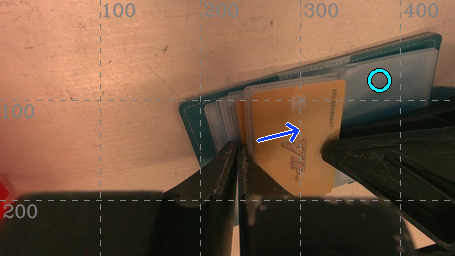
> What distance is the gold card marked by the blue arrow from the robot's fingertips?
roughly 0.037 meters
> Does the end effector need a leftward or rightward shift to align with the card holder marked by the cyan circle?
right
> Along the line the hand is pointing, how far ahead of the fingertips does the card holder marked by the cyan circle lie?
roughly 0.034 meters
